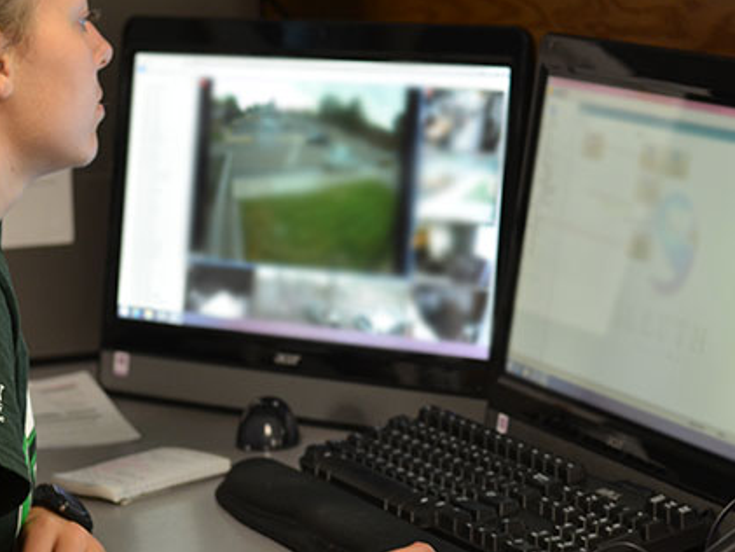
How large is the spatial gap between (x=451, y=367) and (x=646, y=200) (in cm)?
32

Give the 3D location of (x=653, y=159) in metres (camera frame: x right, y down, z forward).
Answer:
(0.25, -0.10, 1.35)

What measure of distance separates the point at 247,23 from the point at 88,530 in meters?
0.65

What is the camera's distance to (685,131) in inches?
51.8

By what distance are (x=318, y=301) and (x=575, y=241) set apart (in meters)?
0.35

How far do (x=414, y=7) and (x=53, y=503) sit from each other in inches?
35.4

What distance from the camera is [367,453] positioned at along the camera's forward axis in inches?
55.1

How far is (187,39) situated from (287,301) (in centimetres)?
32

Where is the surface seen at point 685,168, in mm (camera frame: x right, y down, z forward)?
(275, -93, 1313)

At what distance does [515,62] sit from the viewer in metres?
1.55

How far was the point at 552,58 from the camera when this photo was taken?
146cm

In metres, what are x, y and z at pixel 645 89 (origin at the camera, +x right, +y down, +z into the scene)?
(0.25, -0.17, 1.36)

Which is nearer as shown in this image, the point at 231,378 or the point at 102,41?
the point at 102,41

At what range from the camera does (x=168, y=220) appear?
1.73 metres

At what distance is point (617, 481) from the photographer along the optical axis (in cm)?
129

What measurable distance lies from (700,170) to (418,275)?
15.9 inches

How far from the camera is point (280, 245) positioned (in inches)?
66.4

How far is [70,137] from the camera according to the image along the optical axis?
1.24 m

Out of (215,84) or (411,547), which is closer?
(411,547)

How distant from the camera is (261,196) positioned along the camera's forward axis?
1.70 m

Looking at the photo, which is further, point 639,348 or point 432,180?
point 432,180

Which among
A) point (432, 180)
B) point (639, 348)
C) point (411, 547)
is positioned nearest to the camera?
point (411, 547)

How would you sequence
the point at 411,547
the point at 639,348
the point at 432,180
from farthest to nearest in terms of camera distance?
the point at 432,180 > the point at 639,348 > the point at 411,547
